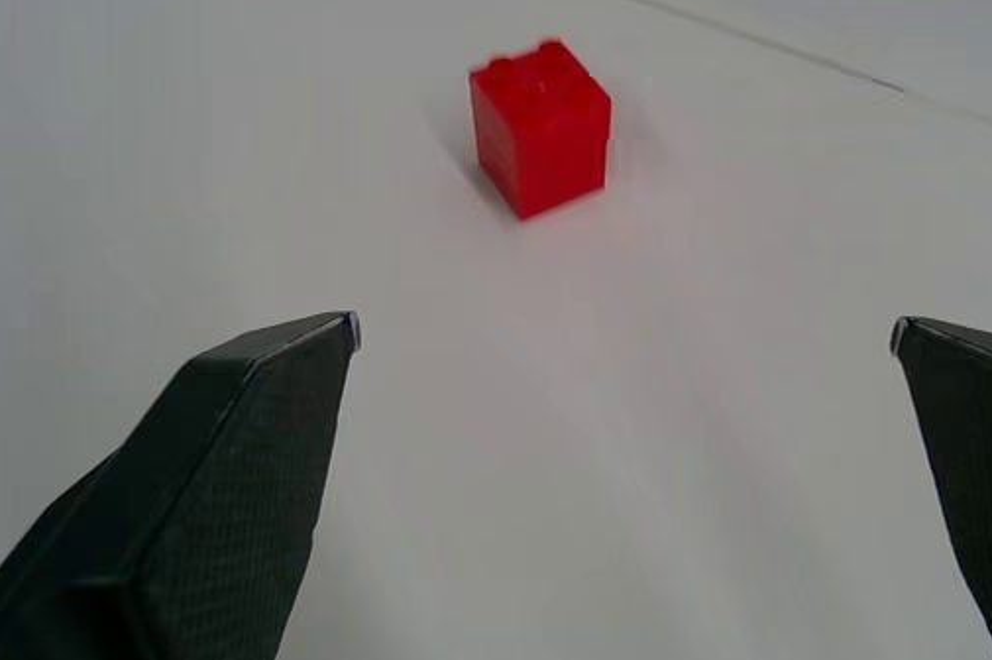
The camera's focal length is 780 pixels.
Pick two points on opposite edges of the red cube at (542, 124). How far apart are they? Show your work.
Actual size ≈ 4.9 cm
Opposite edges: (515, 55), (573, 201)
Size in the image = sqrt((573 - 515)^2 + (201 - 55)^2) = 157 px
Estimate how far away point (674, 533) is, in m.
0.186
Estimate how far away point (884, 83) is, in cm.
30.1
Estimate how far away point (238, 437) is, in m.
0.067
